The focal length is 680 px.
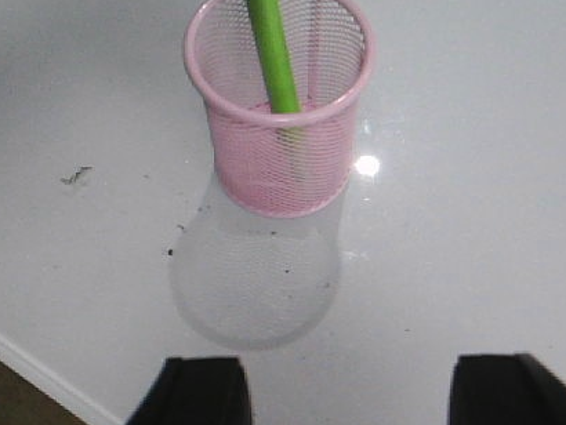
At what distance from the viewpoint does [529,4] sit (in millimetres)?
472

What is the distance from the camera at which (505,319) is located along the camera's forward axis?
0.360 metres

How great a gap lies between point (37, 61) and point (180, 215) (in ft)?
0.481

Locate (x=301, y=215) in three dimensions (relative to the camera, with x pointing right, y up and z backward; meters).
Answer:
(0.011, -0.002, -0.391)

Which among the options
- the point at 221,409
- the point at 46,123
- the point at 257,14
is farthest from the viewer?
the point at 46,123

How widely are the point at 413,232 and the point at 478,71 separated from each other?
13.1cm

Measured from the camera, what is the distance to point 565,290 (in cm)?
36.8

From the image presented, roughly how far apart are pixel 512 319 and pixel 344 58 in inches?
6.54

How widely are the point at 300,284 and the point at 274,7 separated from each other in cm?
14.5

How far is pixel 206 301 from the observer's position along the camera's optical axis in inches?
14.47

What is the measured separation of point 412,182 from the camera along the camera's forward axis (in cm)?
40.2

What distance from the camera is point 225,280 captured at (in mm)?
374

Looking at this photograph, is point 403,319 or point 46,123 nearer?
point 403,319

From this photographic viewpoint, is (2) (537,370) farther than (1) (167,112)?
No

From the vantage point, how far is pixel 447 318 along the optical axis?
0.361m

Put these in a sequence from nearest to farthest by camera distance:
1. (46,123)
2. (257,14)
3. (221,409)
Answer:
(221,409) < (257,14) < (46,123)

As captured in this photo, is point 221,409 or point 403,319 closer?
point 221,409

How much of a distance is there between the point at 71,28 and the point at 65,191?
0.124m

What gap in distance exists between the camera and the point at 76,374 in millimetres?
351

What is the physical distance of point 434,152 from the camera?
0.413 m

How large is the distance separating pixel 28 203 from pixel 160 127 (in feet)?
0.285

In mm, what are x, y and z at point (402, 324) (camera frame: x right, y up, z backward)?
(64, -60, -360)

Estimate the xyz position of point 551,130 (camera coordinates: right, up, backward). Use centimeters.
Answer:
(16.9, 5.2, -42.0)
